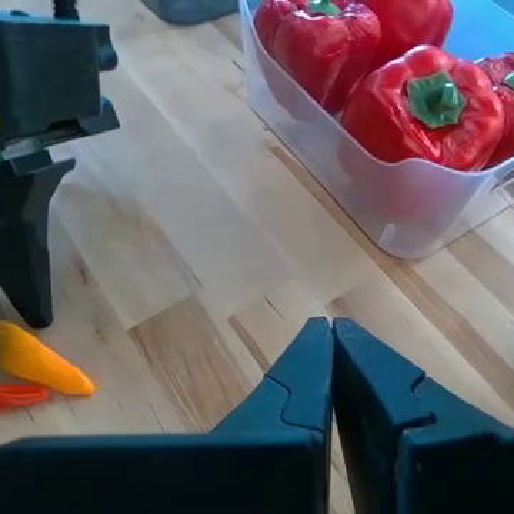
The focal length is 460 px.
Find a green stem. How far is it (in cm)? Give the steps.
Pixel: (436, 97)
Edges: (410, 106), (462, 94)
Size in the image = √((462 − 410)² + (106 − 94)²) = 53 px
Real size ≈ 2.4 cm
Depth = focal length × real size ÷ size in the image = 460 × 2.4 ÷ 53 = 20.8 cm
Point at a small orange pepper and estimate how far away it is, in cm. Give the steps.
Pixel: (30, 361)
Edges: (29, 379), (48, 348)
Size in the image = √((48 − 29)² + (379 − 348)²) = 36 px
Real size ≈ 1.6 cm
Depth = focal length × real size ÷ size in the image = 460 × 1.6 ÷ 36 = 20.4 cm
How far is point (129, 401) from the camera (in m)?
0.209
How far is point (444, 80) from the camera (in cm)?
22.6
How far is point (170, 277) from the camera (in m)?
0.247
